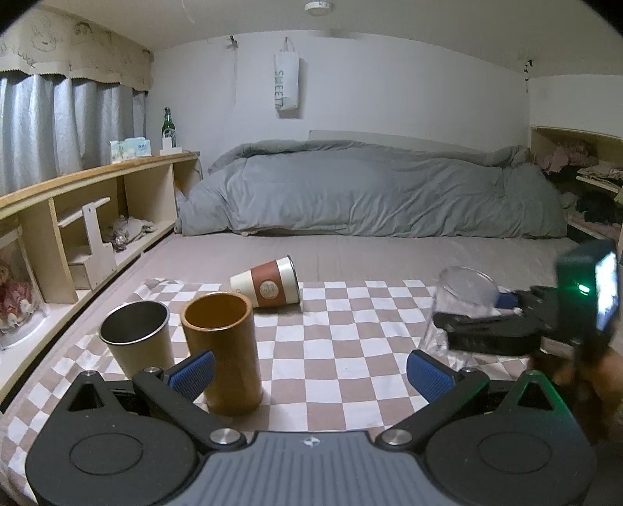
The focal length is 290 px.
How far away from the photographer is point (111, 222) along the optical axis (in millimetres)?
833

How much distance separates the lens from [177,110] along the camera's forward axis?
3.873ft

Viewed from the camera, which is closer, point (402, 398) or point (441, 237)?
point (402, 398)

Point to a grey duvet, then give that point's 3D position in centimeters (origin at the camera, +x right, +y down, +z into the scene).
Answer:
(370,190), at (23.1, -37.0, 109.1)

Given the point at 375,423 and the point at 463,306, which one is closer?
the point at 463,306

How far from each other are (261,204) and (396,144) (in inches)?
31.30

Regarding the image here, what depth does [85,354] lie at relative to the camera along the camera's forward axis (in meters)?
0.370

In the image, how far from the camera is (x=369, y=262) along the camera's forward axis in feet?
2.835

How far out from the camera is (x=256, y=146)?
1209 mm

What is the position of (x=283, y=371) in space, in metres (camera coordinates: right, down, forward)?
(-0.035, 0.108, 0.351)

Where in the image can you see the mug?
(460,304)

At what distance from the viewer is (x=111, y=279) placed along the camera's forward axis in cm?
66.0

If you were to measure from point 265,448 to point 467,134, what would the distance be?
1.739 m

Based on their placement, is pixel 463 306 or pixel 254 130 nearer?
pixel 463 306

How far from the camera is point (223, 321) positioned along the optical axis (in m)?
0.295

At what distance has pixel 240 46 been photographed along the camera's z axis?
3.459 feet

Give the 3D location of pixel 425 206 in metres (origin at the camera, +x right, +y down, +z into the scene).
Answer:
(0.470, -0.322, 1.108)

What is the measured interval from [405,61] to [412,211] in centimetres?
85.7

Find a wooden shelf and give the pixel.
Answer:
(90, 202)

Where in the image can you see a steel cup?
(136, 335)

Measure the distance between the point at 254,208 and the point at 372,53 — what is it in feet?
3.366

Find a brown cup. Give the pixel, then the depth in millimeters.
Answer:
(224,354), 247 millimeters
